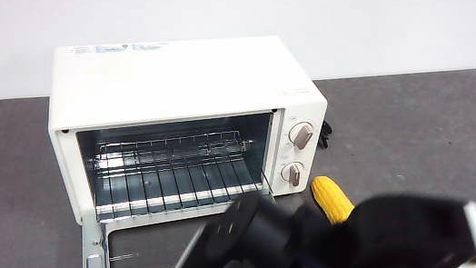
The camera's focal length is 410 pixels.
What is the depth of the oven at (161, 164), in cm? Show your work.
True span ≈ 35.0 cm
Edges: (65, 182), (317, 135)
Apparent span = √((317 - 65)² + (182 - 135)²) = 256 px
Depth = focal length × true span / apparent span = 410 × 35.0 / 256 = 56.1 cm
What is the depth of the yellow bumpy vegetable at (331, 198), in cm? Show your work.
True span ≈ 4.3 cm
Edges: (321, 206), (342, 190)
Apparent span = √((342 - 321)² + (206 - 190)²) = 26 px
Depth = focal length × true span / apparent span = 410 × 4.3 / 26 = 67.8 cm
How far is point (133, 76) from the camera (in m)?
0.570
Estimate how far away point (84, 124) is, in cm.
48.6
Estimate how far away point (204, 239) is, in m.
0.302
